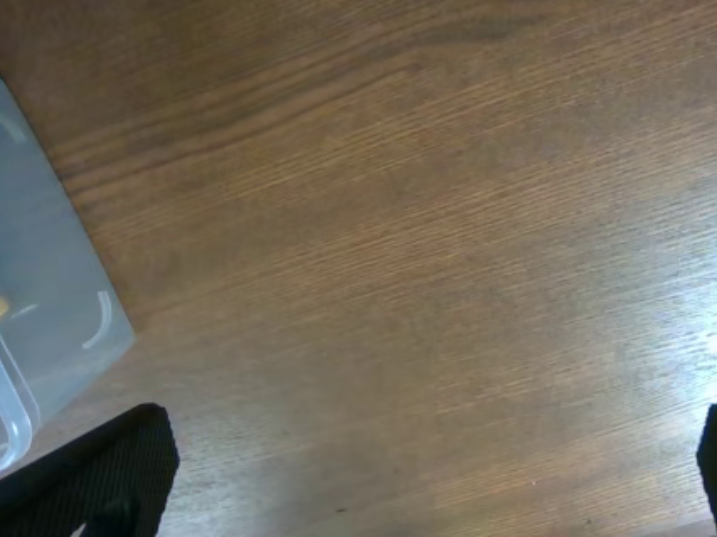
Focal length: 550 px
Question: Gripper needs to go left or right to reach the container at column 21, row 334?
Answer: Left.

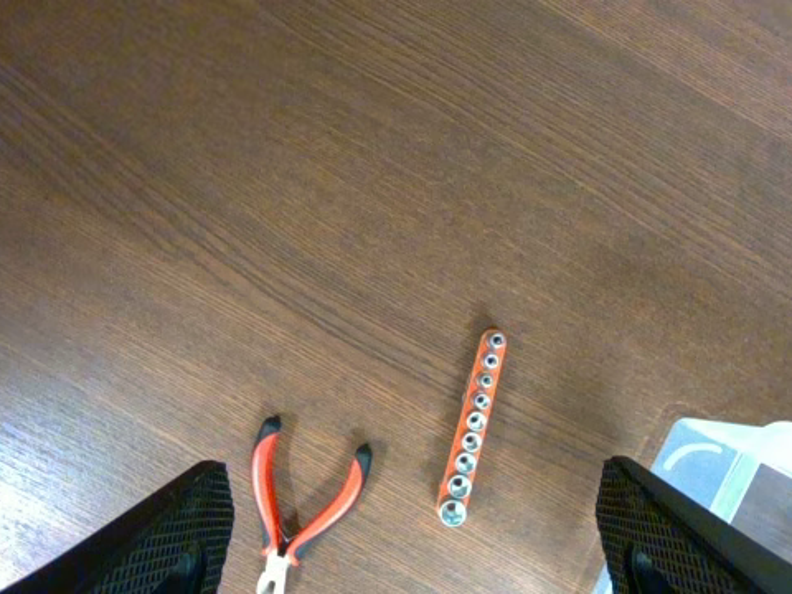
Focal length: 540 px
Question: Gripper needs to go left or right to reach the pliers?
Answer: Left.

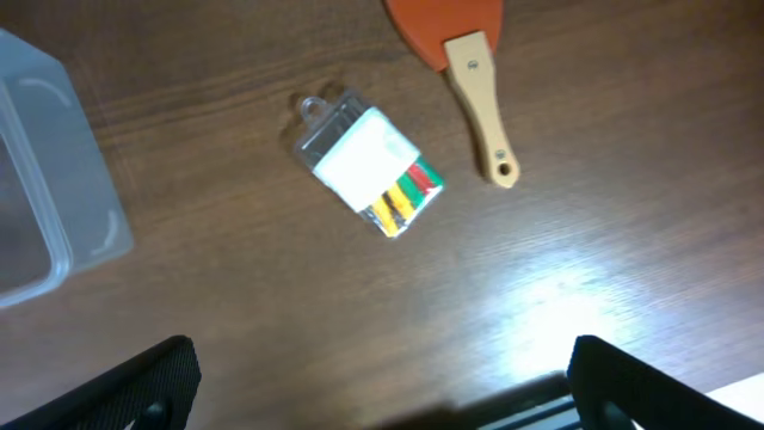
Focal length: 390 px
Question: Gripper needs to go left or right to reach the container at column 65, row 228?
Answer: Left.

